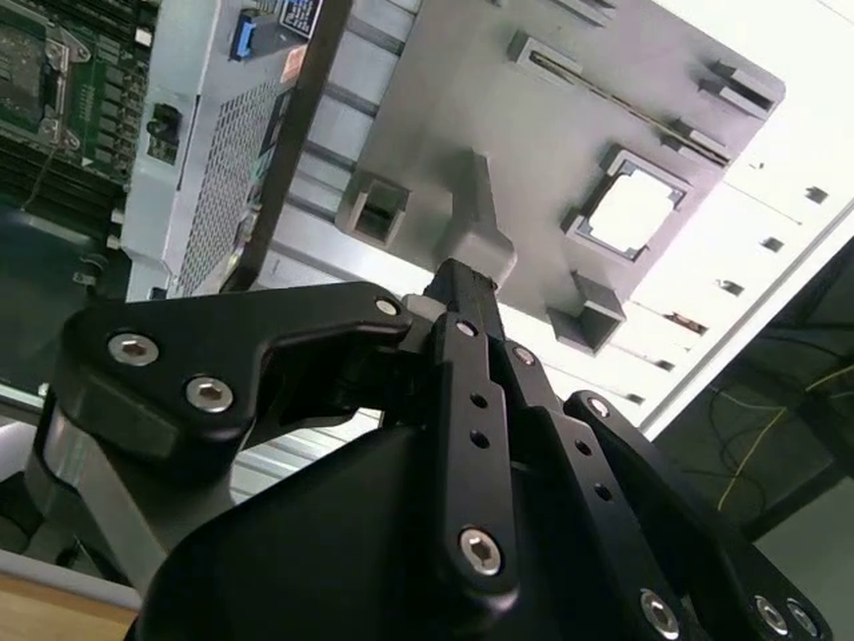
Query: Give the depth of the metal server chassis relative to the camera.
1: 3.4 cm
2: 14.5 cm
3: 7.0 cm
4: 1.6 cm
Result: 3
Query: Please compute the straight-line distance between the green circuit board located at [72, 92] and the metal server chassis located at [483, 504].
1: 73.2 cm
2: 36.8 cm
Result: 2
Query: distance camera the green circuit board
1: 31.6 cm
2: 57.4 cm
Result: 1
